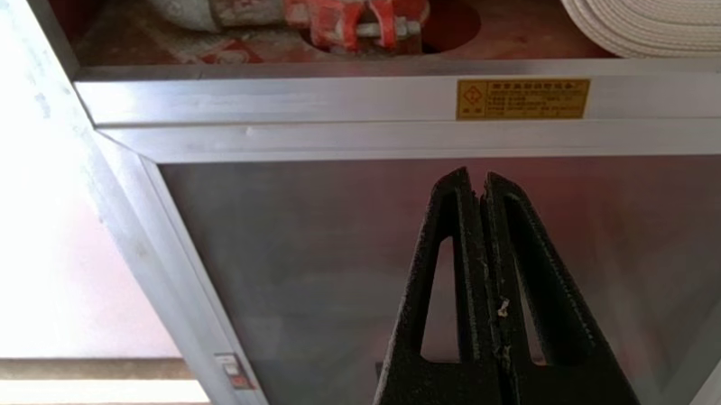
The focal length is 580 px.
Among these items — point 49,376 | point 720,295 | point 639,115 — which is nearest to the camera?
point 639,115

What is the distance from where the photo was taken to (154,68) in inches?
17.51

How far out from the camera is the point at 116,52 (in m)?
0.477

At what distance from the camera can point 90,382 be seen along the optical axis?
1190 mm

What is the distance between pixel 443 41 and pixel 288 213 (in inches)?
7.77

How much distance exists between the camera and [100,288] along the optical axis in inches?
39.96

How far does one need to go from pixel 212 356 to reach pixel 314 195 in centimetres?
30.4

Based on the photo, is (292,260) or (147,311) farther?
(147,311)

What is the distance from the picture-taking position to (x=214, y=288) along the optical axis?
0.612 metres

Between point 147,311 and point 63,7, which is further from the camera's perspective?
point 147,311

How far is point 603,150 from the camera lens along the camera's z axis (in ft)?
1.425

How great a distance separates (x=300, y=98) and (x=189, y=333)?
0.355m

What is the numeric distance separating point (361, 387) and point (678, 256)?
1.375ft

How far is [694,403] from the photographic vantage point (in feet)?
2.439

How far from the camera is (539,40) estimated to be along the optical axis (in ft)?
1.454

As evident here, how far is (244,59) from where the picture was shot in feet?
1.555

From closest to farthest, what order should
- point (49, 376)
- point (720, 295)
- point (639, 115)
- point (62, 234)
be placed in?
point (639, 115) → point (720, 295) → point (62, 234) → point (49, 376)

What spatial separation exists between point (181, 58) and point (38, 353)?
0.931m

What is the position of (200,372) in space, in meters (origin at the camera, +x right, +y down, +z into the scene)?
(-0.191, 0.205, 0.736)

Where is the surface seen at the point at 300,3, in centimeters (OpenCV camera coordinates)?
(-4.4, -15.3, 45.8)

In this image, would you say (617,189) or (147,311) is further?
(147,311)

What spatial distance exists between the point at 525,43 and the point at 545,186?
4.61 inches

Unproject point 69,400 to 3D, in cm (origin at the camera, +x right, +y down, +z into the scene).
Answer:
(-58.2, 40.2, 125.5)
